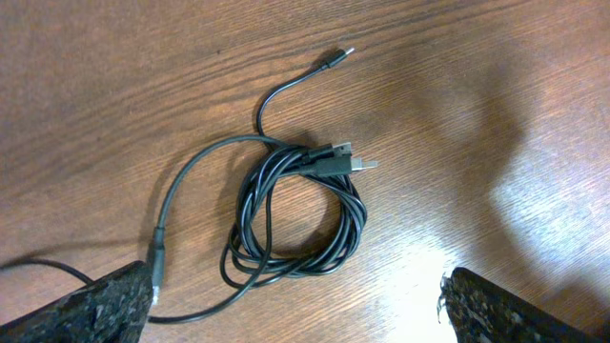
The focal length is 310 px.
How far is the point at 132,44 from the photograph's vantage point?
21.2 cm

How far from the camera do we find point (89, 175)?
0.668 feet

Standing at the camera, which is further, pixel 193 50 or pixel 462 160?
pixel 462 160

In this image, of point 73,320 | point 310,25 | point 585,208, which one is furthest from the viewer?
point 585,208

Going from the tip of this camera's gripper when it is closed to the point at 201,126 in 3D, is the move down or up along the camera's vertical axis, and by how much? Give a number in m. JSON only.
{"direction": "up", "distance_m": 0.066}

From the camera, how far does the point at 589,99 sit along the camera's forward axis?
0.288m

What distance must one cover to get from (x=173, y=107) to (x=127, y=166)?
5.1 centimetres

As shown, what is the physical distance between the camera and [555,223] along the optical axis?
0.905 ft

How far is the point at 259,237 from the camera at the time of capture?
22.4 cm

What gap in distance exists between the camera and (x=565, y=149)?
0.281m

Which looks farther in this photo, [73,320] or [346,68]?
[346,68]

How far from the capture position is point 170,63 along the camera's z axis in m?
0.216

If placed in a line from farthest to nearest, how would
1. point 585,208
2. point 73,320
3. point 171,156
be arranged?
1. point 585,208
2. point 171,156
3. point 73,320

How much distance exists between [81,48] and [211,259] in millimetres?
168

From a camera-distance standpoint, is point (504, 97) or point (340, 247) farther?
point (504, 97)

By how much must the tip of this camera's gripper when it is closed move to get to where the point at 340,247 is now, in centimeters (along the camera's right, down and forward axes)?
(2.7, 2.1, 13.0)

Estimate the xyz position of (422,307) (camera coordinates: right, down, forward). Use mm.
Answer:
(94, 109, 247)

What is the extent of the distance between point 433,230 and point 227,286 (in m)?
0.166

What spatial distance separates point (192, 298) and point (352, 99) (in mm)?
187

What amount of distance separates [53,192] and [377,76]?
0.244 m

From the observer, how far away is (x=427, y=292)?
24.9cm

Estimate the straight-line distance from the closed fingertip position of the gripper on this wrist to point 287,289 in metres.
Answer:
0.142

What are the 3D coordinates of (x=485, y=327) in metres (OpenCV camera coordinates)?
(0.047, 0.040, 0.080)

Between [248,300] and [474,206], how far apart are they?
7.79 inches

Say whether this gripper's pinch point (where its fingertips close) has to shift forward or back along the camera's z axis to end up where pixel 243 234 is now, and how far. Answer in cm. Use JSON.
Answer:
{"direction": "forward", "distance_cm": 11.8}

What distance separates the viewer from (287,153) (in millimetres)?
219

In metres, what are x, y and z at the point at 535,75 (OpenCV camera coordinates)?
(0.208, -0.087, 0.277)
